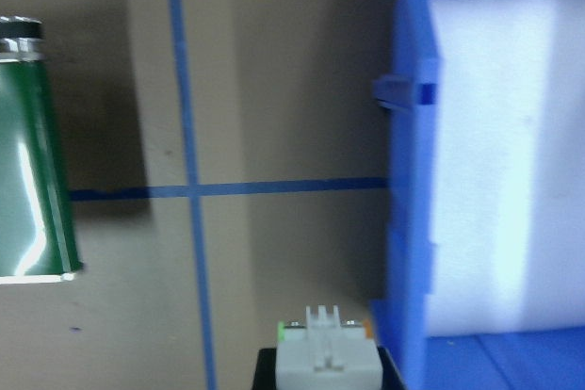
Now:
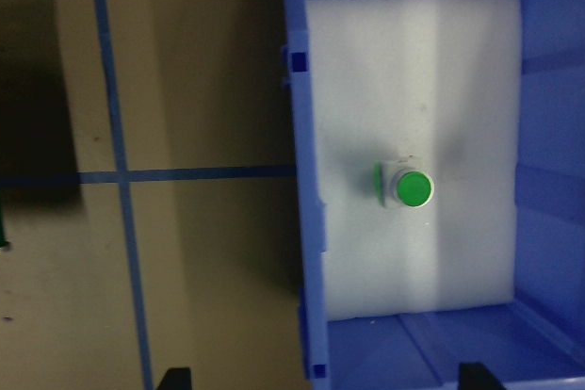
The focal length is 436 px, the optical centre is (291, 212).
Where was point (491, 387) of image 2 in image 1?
on the gripper
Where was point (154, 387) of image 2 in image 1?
out of view
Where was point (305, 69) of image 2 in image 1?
moved
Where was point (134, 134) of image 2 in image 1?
[205, 148]
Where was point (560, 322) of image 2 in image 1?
out of view
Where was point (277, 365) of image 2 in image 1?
hidden
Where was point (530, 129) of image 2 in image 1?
out of view
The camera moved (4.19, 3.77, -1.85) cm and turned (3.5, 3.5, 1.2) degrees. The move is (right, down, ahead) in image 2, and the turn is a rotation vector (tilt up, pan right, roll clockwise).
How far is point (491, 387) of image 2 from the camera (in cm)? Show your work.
In image 1: it moves with the camera, so can't triangulate
Depth: about 12.6 cm
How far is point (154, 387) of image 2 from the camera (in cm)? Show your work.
In image 1: out of view, so can't triangulate
Depth: about 42.9 cm
